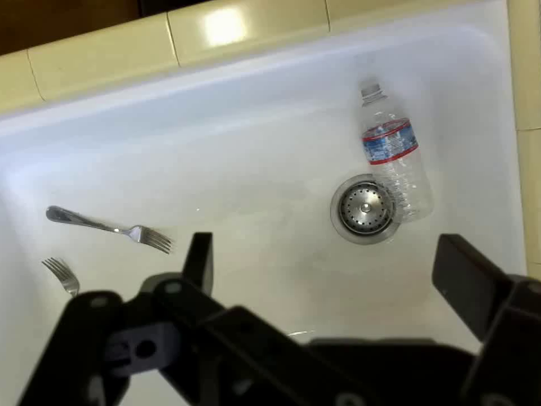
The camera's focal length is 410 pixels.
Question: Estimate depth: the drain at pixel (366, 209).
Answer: 64 centimeters

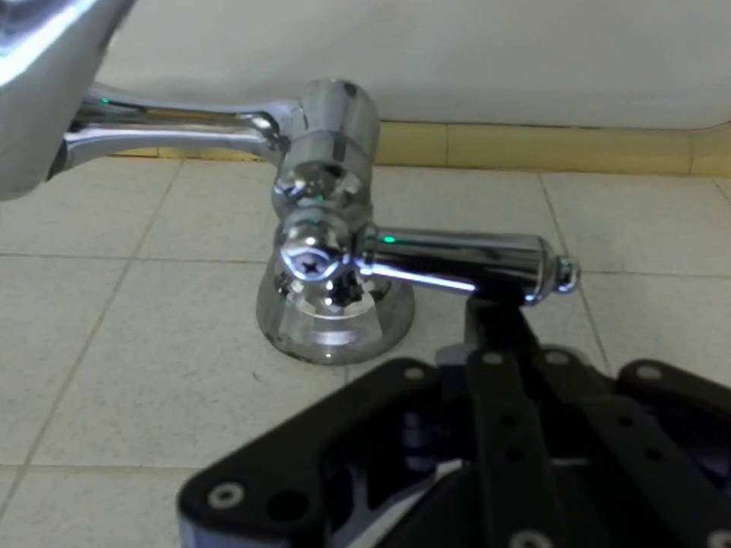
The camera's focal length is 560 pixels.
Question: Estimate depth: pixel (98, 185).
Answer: 33 centimeters

